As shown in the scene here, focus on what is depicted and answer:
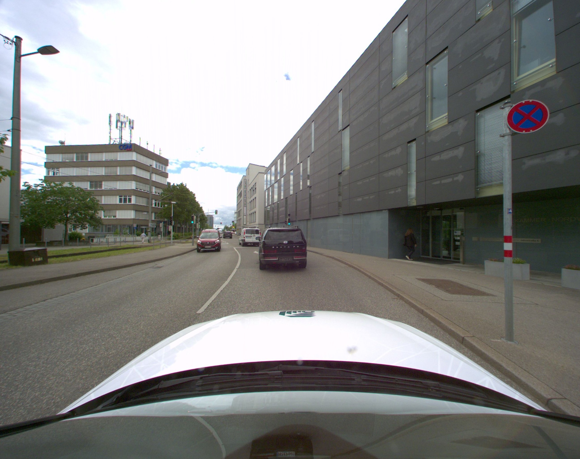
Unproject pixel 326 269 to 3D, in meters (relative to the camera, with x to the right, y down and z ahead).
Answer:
(1.24, 1.58, 8.33)

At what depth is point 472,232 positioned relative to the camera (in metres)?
10.7

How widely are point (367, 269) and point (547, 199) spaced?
7.75 m

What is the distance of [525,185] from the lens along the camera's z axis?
6.72 m

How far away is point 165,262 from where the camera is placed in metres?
11.7

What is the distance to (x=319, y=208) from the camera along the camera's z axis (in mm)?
19936

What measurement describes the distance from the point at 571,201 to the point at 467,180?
3694 millimetres

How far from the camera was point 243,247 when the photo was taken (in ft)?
67.9

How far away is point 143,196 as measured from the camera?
52.3 m

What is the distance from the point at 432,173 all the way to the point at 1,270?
1734 centimetres

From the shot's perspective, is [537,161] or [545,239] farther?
[545,239]

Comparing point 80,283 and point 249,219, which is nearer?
point 80,283

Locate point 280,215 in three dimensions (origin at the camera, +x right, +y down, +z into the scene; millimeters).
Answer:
(-1994, -1791, 31868)

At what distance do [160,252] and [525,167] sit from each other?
18.8 m

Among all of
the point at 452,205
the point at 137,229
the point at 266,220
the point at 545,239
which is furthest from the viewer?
the point at 137,229

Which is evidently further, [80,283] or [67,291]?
[80,283]

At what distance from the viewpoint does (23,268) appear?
8.38m

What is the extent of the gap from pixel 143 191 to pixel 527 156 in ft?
208

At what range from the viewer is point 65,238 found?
26.0 meters

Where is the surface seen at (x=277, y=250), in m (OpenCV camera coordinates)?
(-0.59, 0.78, 7.68)

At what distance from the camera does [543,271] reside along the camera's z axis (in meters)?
8.45

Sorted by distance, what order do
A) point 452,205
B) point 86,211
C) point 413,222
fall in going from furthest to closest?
point 86,211 > point 413,222 > point 452,205

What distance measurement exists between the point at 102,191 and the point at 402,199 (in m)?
63.4
